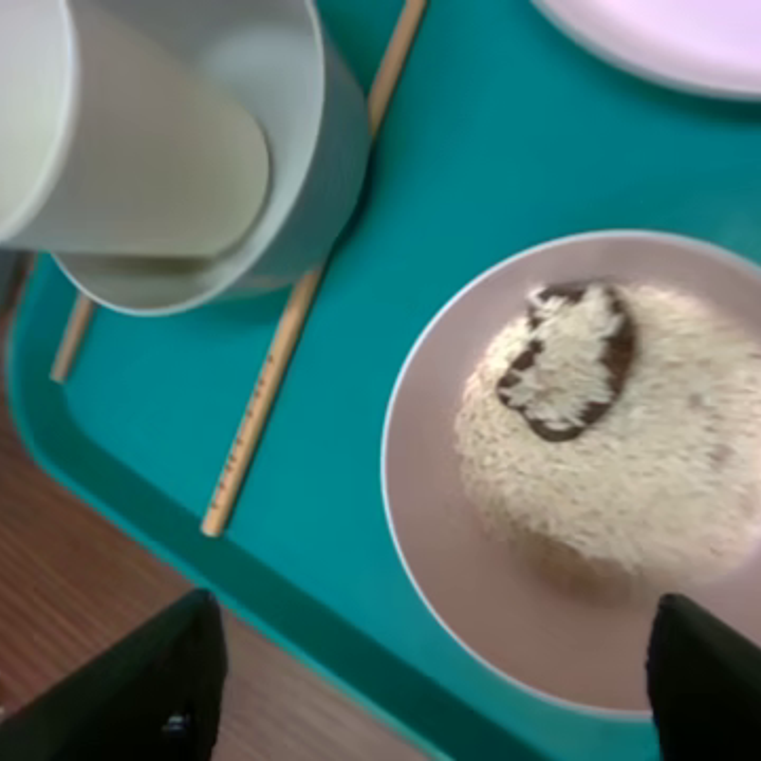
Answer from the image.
Prompt: Is the gap between the gripper fingertips and the wooden chopstick at pixel x=297, y=313 larger than 40 centimetres, measured in a straight line? Answer yes or no.
Response: No.

Prompt: Would a leftward move of the gripper carry it toward the white plate at pixel x=738, y=49? Answer yes or no.
Response: No.

Prompt: Regarding the picture, is the wooden chopstick at pixel x=297, y=313 down or up from the white plate at pixel x=738, y=49?
Response: Down.

